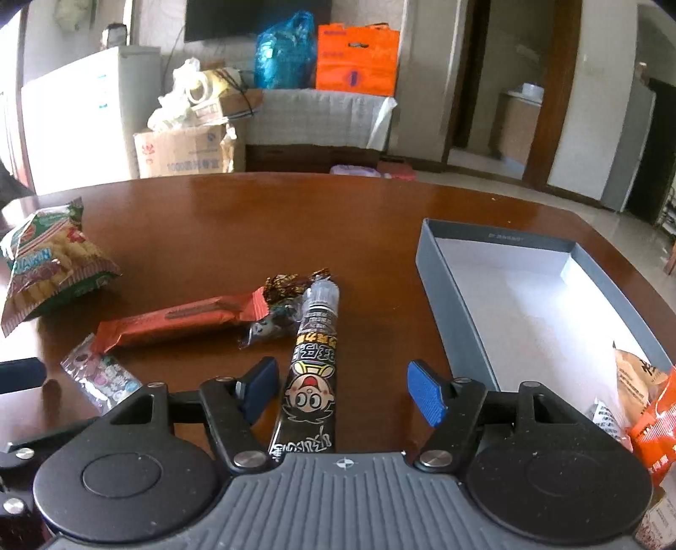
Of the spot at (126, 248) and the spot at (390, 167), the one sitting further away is the spot at (390, 167).
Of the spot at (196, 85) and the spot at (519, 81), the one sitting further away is the spot at (519, 81).
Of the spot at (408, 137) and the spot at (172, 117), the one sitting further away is the spot at (408, 137).
